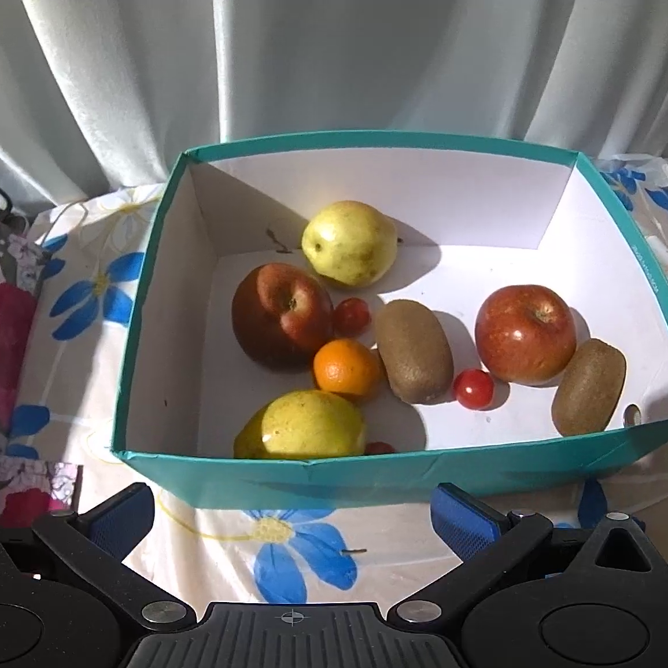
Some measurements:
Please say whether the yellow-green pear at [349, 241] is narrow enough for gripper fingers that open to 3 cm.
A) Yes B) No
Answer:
B
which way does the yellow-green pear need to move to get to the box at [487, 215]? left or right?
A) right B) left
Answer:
A
